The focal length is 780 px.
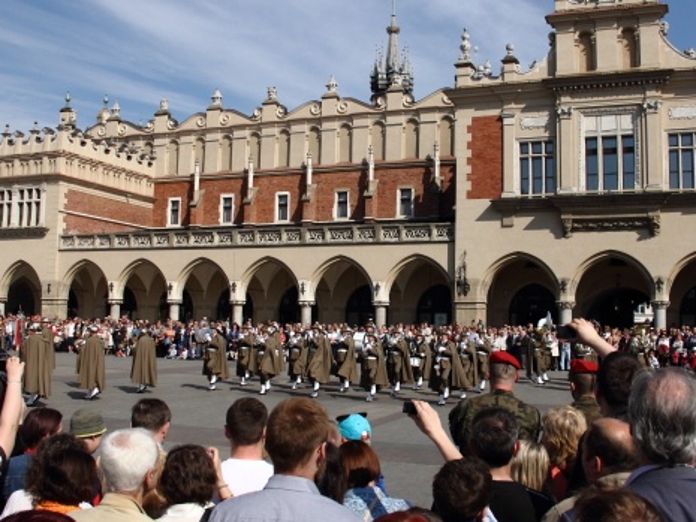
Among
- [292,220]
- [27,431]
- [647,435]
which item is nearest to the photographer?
[647,435]

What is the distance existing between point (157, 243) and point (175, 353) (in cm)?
600

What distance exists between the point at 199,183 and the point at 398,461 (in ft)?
105

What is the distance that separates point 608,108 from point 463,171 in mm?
5874

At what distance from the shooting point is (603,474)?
3627mm

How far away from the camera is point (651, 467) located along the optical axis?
10.0ft

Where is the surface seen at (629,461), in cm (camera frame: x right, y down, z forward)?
(131, 93, 359)

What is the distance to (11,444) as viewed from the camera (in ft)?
16.7

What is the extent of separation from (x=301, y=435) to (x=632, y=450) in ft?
5.02

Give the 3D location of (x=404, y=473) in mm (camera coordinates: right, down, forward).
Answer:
(683, 2550, 9370)

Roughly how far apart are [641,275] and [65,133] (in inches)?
1068

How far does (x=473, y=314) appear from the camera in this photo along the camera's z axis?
29.2 metres

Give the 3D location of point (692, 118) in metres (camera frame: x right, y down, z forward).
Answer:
(12.40, -5.12, 27.72)

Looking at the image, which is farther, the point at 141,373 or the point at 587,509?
the point at 141,373

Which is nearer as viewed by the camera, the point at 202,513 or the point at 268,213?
the point at 202,513

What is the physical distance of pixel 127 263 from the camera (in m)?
36.5

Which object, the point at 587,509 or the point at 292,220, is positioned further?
the point at 292,220

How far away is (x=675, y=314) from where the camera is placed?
29676mm

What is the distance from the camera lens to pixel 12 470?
5112 millimetres

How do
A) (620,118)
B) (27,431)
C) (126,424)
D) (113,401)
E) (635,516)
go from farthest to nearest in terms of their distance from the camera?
(620,118)
(113,401)
(126,424)
(27,431)
(635,516)

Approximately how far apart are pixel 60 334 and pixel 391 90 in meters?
18.2

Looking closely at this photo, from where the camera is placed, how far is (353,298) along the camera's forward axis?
35.9 metres

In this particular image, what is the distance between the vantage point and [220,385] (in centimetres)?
2039
